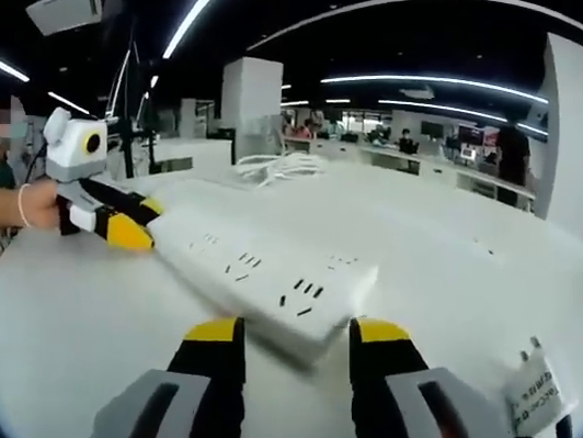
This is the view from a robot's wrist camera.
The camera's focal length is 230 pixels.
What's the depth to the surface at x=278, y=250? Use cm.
16.1
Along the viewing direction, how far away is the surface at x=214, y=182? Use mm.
471
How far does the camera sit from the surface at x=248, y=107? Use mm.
4306
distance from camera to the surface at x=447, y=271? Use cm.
18.8
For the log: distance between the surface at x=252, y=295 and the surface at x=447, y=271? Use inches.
7.4
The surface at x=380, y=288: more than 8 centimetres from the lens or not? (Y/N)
Y.
